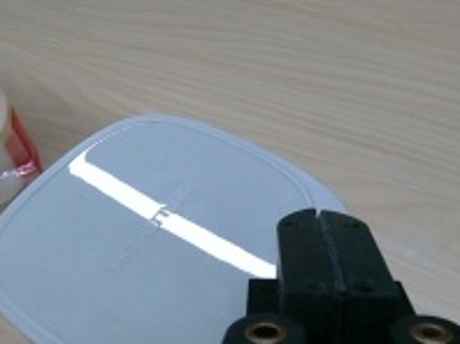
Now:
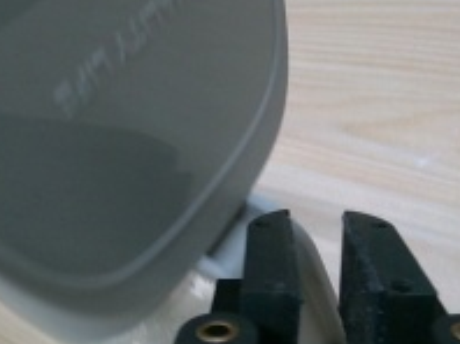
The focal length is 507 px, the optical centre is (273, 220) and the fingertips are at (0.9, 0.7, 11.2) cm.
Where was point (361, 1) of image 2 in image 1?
[360, 77]
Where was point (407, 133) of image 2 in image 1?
[398, 222]
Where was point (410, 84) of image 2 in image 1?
[402, 172]
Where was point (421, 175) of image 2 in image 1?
[408, 266]
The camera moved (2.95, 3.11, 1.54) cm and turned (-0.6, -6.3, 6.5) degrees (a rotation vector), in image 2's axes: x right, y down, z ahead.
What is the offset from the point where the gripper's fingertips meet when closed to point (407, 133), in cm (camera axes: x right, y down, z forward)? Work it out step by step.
Same point in image 1: (398, 222)
Lens distortion: small
Corrected for the turn = (398, 222) rotated by (0.6, 6.3, -6.5) degrees = (458, 199)
Disparity in y = 199 - 133 = 66 px
Pixels from centre = 199 - 220 = -21 px
Depth = (focal length · move down - pixels from centre · move ahead) / disparity = (507 · 3.11 - (-21) · 1.54) / 66 = (1576.77 - (-32.34)) / 66 = 1609.11 / 66 = 24.4 cm
Right of the camera = (x - centre x) · depth / focal length = (407 - 273) · 24.4 / 507 = 6.4 cm
Down from the camera = (y - centre y) · depth / focal length = (133 - 220) · 24.4 / 507 = -4.2 cm
From the fingertips = (right, down, depth) - fingertips = (6.4, -4.2, 24.4) - (0.9, 0.7, 11.2) = (5.5, -4.9, 13.2) cm
If I closed now, would that point be between the fingertips? no
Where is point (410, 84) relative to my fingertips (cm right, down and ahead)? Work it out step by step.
Same point in image 1: (402, 172)
Lens distortion: small
Corrected for the turn = (402, 172) rotated by (0.6, 6.3, -6.5) degrees = (456, 147)
Disparity in y = 147 - 84 = 63 px
Pixels from centre = 147 - 220 = -73 px
Depth = (focal length · move down - pixels from centre · move ahead) / disparity = (507 · 3.11 - (-73) · 1.54) / 63 = (1576.77 - (-112.42)) / 63 = 1689.19 / 63 = 26.8 cm
Right of the camera = (x - centre x) · depth / focal length = (410 - 273) · 26.8 / 507 = 7.2 cm
Down from the camera = (y - centre y) · depth / focal length = (84 - 220) · 26.8 / 507 = -7.2 cm
From the fingertips = (right, down, depth) - fingertips = (7.2, -7.2, 26.8) - (0.9, 0.7, 11.2) = (6.3, -7.9, 15.6) cm
If I closed now, would that point be between the fingertips? no
